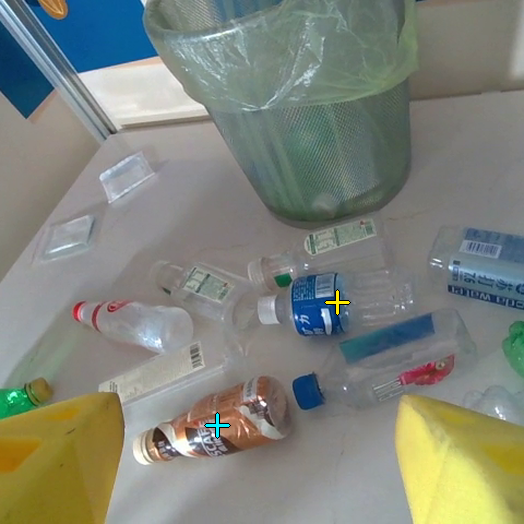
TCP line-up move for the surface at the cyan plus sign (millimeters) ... left: 36 and down: 233
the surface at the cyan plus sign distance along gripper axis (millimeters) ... 210
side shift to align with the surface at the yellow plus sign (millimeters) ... right: 78
